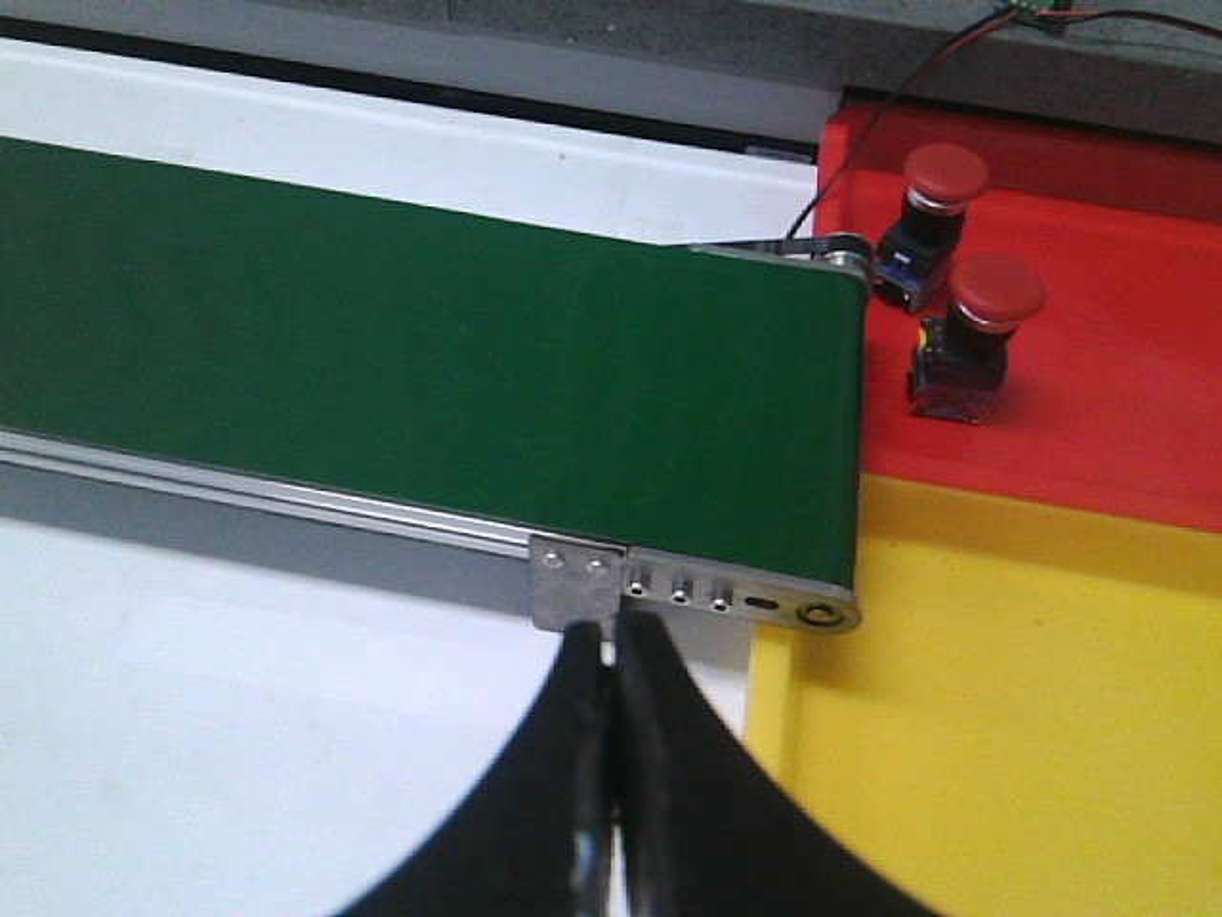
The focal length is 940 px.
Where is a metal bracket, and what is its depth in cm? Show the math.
Pixel: (587, 581)
Edges: (533, 581), (859, 602)
Size in the image = sqrt((859 - 533)**2 + (602 - 581)**2) = 327 px
Actual size ~ 11.4 cm
Distance from the camera = focal length * actual size / size in the image = 940 * 11.4 / 327 = 32.8 cm
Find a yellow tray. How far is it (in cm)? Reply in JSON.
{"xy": [1007, 740], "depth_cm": 35.4}
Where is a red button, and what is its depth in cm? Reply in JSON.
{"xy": [948, 172], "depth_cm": 43.0}
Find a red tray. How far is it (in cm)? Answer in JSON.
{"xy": [1104, 425], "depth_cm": 44.5}
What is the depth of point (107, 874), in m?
0.32
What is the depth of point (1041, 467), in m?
0.43
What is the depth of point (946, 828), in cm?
33.4
